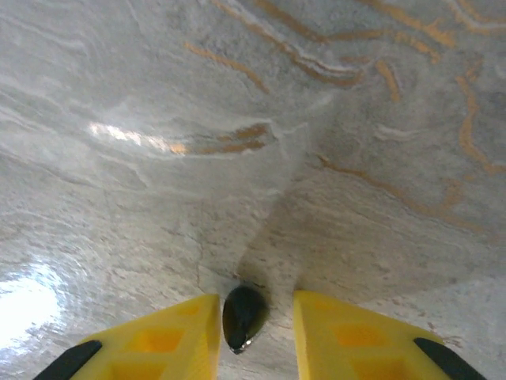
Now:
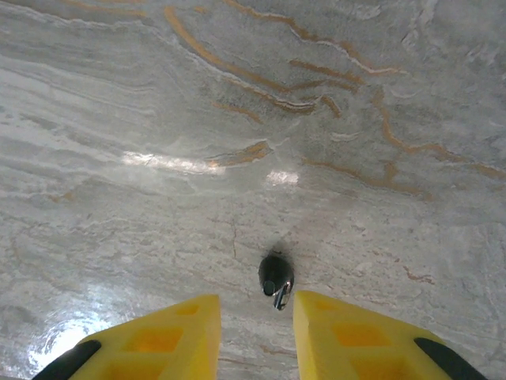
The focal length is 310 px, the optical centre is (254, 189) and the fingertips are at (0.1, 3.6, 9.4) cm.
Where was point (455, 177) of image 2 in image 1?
out of view
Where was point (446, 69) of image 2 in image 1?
out of view
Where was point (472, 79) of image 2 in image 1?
out of view
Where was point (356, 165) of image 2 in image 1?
[403, 181]
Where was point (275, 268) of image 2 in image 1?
[254, 305]
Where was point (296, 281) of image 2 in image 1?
[278, 323]
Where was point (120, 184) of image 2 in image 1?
[28, 160]
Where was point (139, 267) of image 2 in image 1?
[58, 280]
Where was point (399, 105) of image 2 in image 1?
[499, 94]
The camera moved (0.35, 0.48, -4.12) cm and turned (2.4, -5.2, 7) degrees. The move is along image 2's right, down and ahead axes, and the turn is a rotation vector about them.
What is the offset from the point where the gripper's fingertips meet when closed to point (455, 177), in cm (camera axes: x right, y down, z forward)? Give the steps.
Same point in image 1: out of view, so can't triangulate
Estimated depth ~ 10.3 cm
Right of the camera = (x - centre x) * depth / focal length = (455 - 254) * 10.3 / 310 = 6.7 cm
Down from the camera = (y - centre y) * depth / focal length = (177 - 189) * 10.3 / 310 = -0.4 cm
From the fingertips = (right, down, depth) - fingertips = (6.7, -0.4, 10.3) - (0.1, 3.6, 9.4) = (6.6, -4.0, 0.9) cm
Would closing now pinch that exact spot? no
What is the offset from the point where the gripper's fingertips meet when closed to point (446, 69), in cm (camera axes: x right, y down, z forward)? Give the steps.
Same point in image 1: out of view, so can't triangulate
Estimated depth ~ 8.7 cm
Right of the camera = (x - centre x) * depth / focal length = (446 - 254) * 8.7 / 310 = 5.4 cm
Down from the camera = (y - centre y) * depth / focal length = (69 - 189) * 8.7 / 310 = -3.4 cm
From the fingertips = (right, down, depth) - fingertips = (5.4, -3.4, 8.7) - (0.1, 3.6, 9.4) = (5.3, -7.0, -0.7) cm
Would closing now pinch that exact spot? no
